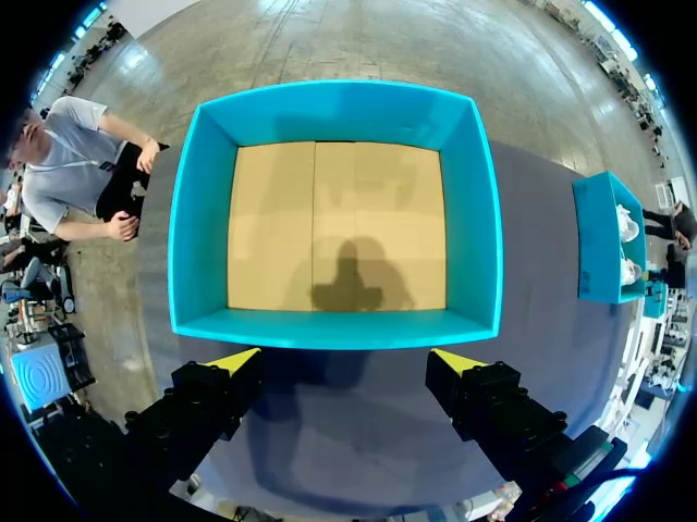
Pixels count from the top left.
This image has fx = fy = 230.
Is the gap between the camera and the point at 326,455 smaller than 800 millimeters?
yep
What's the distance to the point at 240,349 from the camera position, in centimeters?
34.6 centimeters
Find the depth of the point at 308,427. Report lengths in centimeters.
34.6 centimeters
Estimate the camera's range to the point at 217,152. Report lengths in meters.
0.279 meters
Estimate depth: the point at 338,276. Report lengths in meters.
0.342 meters
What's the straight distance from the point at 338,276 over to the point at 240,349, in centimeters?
21.2 centimeters
